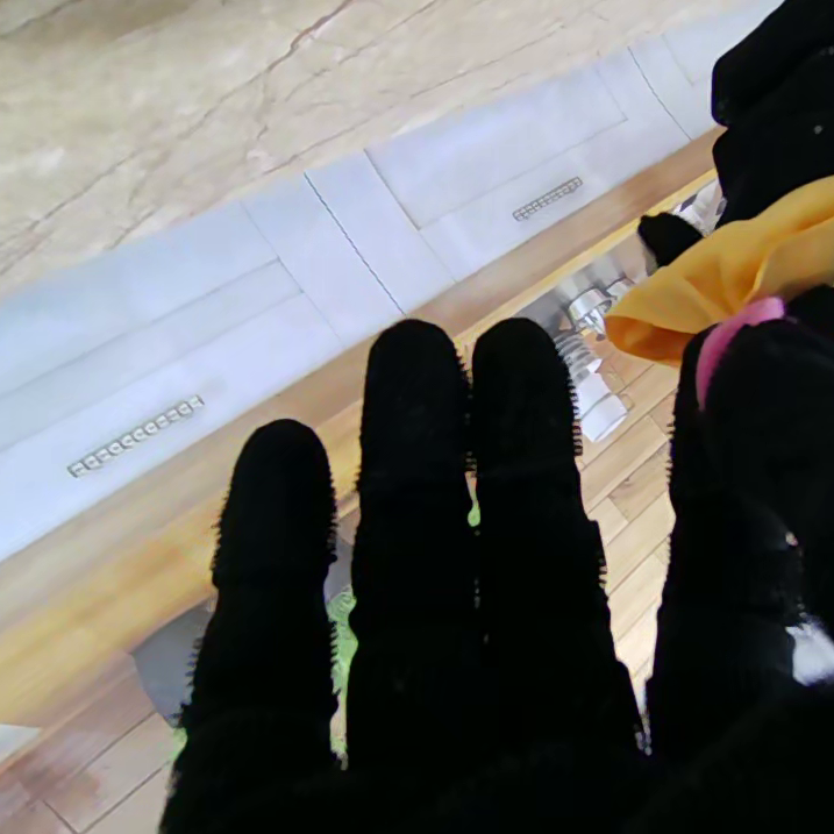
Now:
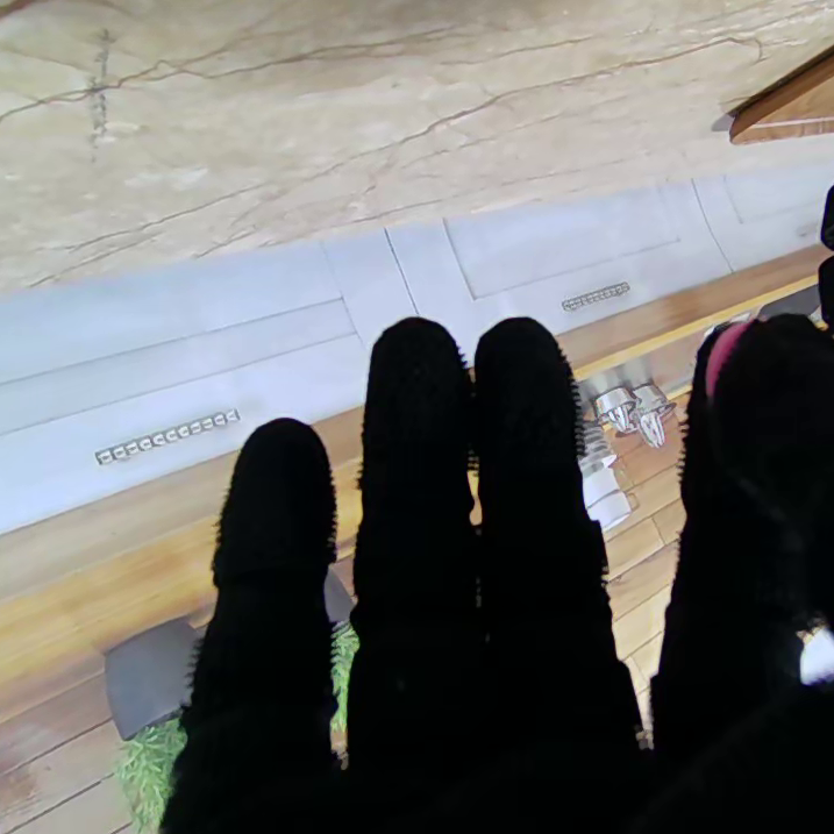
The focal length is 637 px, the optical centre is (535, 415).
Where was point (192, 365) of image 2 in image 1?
[140, 360]
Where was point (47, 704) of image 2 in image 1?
[88, 710]
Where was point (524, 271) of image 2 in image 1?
[465, 188]
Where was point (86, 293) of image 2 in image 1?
[12, 311]
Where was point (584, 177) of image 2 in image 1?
[502, 69]
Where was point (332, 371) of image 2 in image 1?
[288, 335]
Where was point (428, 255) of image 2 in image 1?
[358, 193]
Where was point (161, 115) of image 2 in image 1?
out of view
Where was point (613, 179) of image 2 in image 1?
[536, 65]
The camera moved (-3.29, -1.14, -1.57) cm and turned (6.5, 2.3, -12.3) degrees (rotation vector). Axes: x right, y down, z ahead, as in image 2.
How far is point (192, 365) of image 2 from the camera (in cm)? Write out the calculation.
In image 1: (140, 360)
Lens distortion: small
Without the rotation = (140, 360) rotated by (-6.5, -2.3, 12.3) degrees = (122, 345)
Disparity in x = 122 − 192 = -70 px
Pixels from centre = 122 − 535 = -413 px
Depth = (focal length × move right − pixels from centre × move ahead) / disparity = (637 × (-3.29) − (-413) × (-1.57)) / (-70) = (-2095.73 − 648.41) / (-70) = -2744.14 / (-70) = 39.2 cm
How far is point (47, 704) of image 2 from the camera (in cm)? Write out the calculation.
In image 1: (88, 710)
Lens distortion: small
Without the rotation = (88, 710) rotated by (-6.5, -2.3, 12.3) degrees = (-43, 697)
Disparity in x = -43 − 47 = -90 px
Pixels from centre = -43 − 535 = -578 px
Depth = (focal length × move right − pixels from centre × move ahead) / disparity = (637 × (-3.29) − (-578) × (-1.57)) / (-90) = (-2095.73 − 907.46) / (-90) = -3003.19 / (-90) = 33.4 cm
